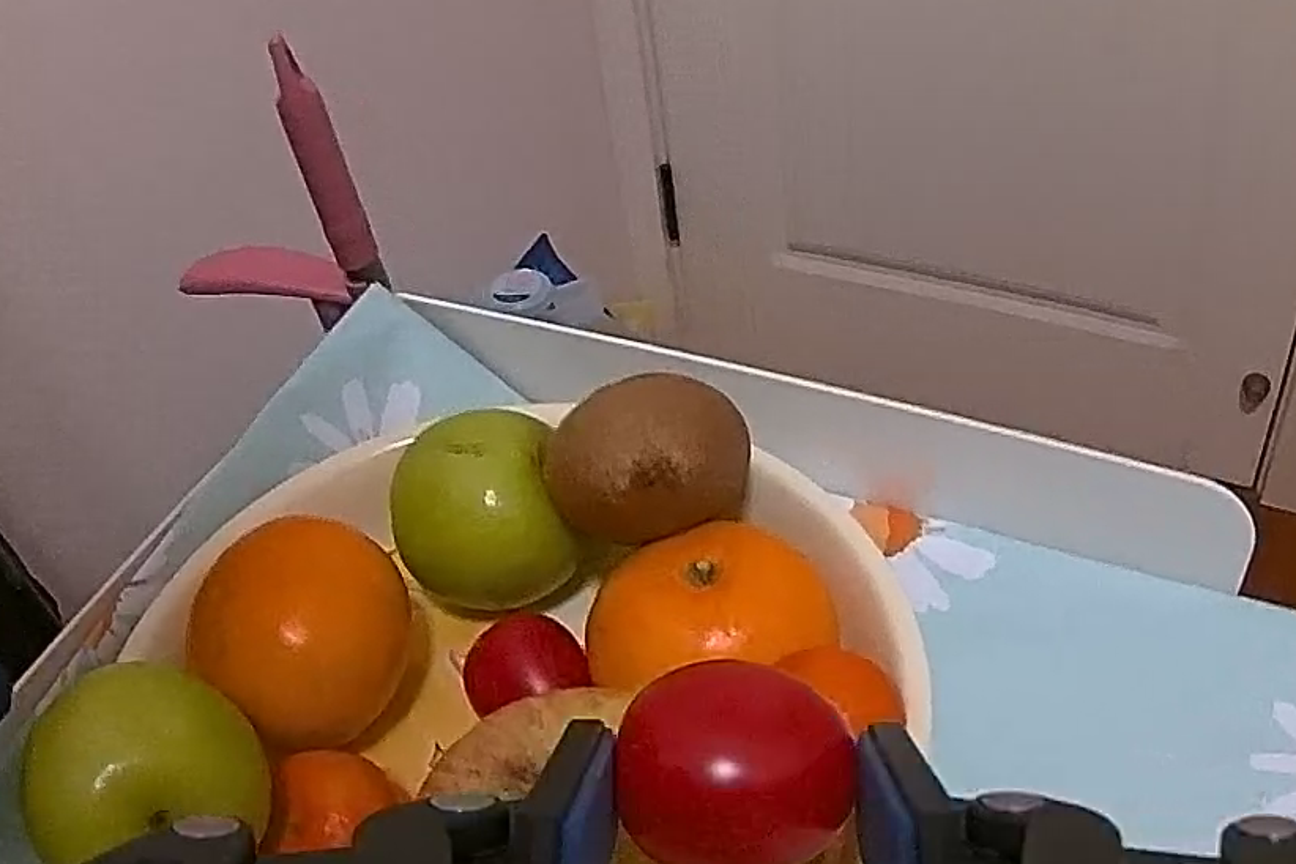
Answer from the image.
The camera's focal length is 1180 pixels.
Check this for me: is the brown kiwi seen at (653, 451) narrower than 100 millimeters? (yes/no) yes
The brown kiwi stays where it is. Does the red tomato seen at (732, 765) need to move up or down in the image to get there? up
Using the brown kiwi as the baseline, is the red tomato seen at (732, 765) farther from the camera or closer to it? closer
